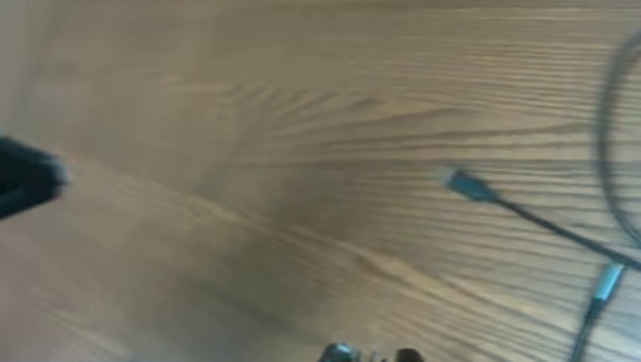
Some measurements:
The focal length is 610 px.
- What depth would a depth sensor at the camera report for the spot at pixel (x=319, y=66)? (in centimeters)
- The spot at pixel (x=319, y=66) is at a depth of 55.7 cm.
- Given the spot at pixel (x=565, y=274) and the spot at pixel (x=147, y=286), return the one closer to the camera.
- Of the two, the spot at pixel (x=565, y=274) and the spot at pixel (x=147, y=286), the one nearest the camera is the spot at pixel (x=565, y=274).
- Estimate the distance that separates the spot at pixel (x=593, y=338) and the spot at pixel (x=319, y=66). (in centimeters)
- The 3D distance between the spot at pixel (x=593, y=338) and the spot at pixel (x=319, y=66) comes to 33.1 cm.
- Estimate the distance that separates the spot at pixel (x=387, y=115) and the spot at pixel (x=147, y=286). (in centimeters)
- Straight-line distance, the spot at pixel (x=387, y=115) to the spot at pixel (x=147, y=286): 31.1 cm.
